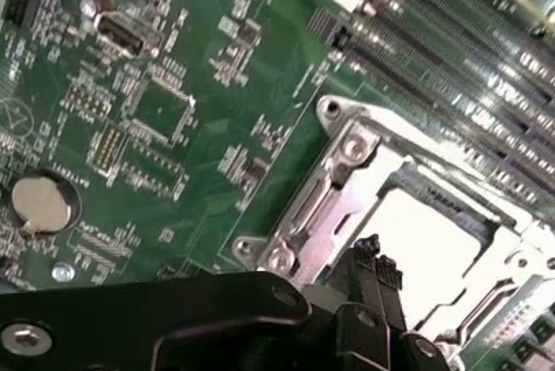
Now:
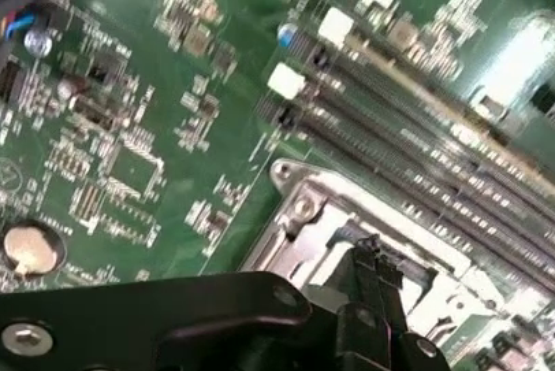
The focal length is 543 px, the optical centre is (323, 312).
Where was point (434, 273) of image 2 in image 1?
[494, 226]
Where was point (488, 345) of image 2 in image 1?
[546, 312]
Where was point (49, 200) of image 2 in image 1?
[64, 147]
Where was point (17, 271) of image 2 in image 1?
[25, 230]
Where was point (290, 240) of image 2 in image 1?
[337, 188]
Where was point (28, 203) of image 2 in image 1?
[39, 150]
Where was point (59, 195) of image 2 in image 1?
[75, 140]
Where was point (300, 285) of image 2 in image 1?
[345, 241]
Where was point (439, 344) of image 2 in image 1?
[497, 309]
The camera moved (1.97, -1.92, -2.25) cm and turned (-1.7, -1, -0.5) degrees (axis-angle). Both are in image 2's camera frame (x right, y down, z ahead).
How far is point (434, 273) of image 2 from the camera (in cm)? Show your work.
In image 1: (494, 226)
Lens distortion: small
Without the rotation = (494, 226) rotated by (1.7, 1, 0.5) degrees = (506, 210)
Parallax in x = 506 - 434 = 72 px
Pixels from centre = 506 - 323 = 183 px
Depth = (focal length · move right - pixels from centre · move ahead) / parallax = (543 · 1.97 - 183 · (-2.25)) / 72 = (1069.71 - (-411.75)) / 72 = 1481.46 / 72 = 20.6 cm
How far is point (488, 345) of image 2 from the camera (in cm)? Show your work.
In image 1: (546, 312)
Lens distortion: small
Without the rotation = (546, 312) rotated by (1.7, 1, 0.5) degrees = (557, 298)
Parallax in x = 557 - 488 = 69 px
Pixels from centre = 557 - 323 = 234 px
Depth = (focal length · move right - pixels from centre · move ahead) / parallax = (543 · 1.97 - 234 · (-2.25)) / 69 = (1069.71 - (-526.5)) / 69 = 1596.21 / 69 = 23.1 cm
